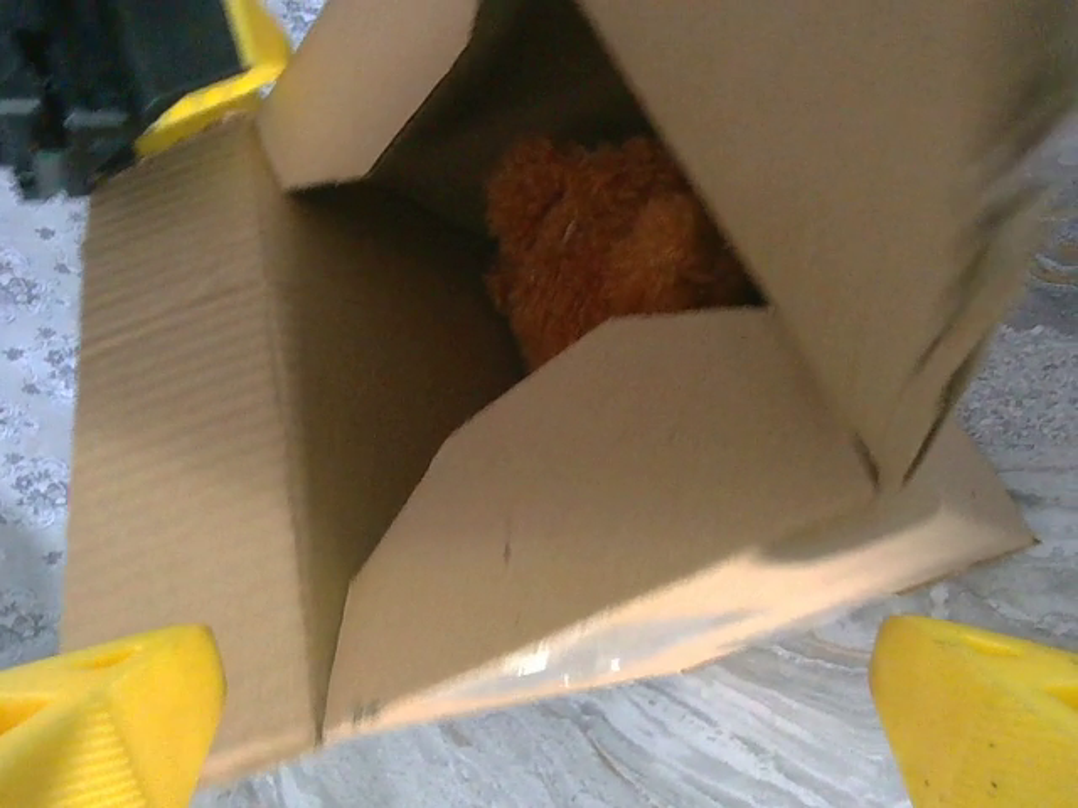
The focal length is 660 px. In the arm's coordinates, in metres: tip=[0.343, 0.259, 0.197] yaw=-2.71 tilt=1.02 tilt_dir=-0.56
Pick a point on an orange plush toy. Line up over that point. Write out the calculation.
Orange plush toy: at (605, 236)
Spot straight below the gripper: (900, 642)
Offset right in the picture ~ -0.035 m
Offset up in the picture ~ 0.121 m
Picture right, in the arm's axes = (cos(yaw), sin(yaw)) = (cos(-2.71), sin(-2.71)) = (-0.908, -0.418)
Picture up, in the arm's axes = (-sin(yaw), cos(yaw)) = (0.418, -0.908)
Move = offset right * picture right + offset up * picture up = -0.035 * (-0.908, -0.418) + 0.121 * (0.418, -0.908) = (0.082, -0.095) m
New position = tip + move = (0.343, 0.259) + (0.082, -0.095) = (0.425, 0.164) m
Distance to move = sqrt(0.082**2 + (-0.095)**2) = 0.125 m
Lined up to begin with (within 0.02 m)? 0.125 >= 0.02, so no
